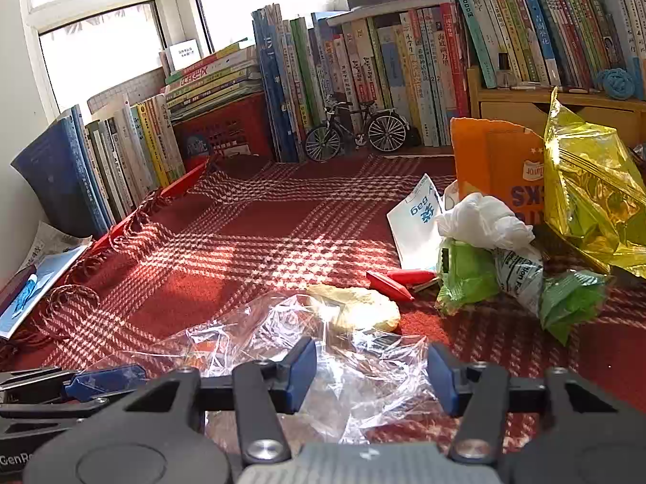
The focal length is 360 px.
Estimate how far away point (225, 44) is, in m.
0.785
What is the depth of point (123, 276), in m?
0.385
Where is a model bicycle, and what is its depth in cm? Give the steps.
Position in the image: (387, 130)
Opposite edges: (310, 130), (408, 130)
Size in the image = 408 - 310 = 98 px
Real size ~ 16.2 cm
Distance = focal length * real size / size in the image = 360 * 16.2 / 98 = 59.5 cm
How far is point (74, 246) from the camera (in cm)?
44.1
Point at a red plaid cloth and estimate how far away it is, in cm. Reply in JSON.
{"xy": [256, 227], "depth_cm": 41.8}
